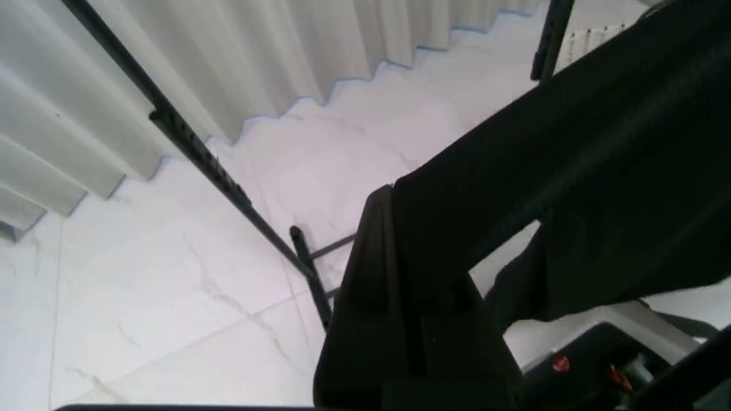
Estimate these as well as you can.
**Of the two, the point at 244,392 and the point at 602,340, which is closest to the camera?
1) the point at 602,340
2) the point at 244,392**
1

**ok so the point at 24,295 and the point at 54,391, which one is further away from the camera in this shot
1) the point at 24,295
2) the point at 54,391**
1

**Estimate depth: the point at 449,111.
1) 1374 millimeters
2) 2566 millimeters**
1

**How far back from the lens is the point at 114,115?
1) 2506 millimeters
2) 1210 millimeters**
2

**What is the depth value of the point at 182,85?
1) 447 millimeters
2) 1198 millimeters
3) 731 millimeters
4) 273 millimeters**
2

